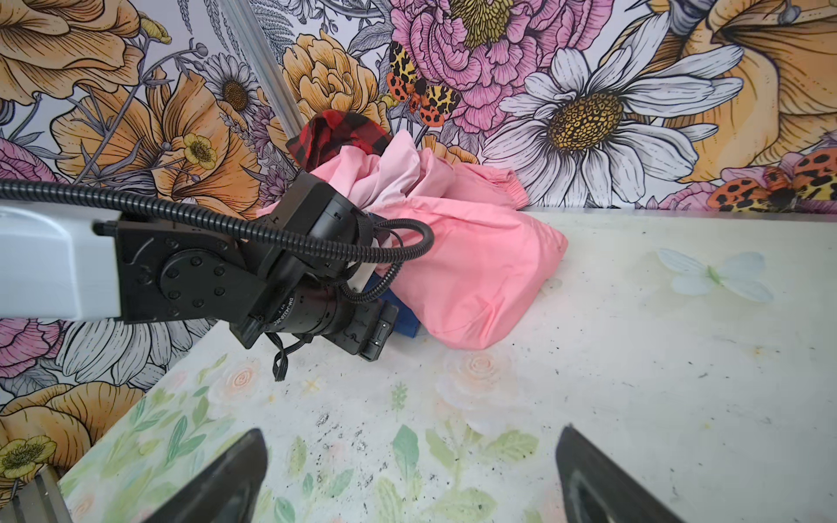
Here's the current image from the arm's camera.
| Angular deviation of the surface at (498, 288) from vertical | 47° |
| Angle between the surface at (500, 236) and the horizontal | 66° |
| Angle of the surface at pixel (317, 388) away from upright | 90° |
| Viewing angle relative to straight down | 52° |
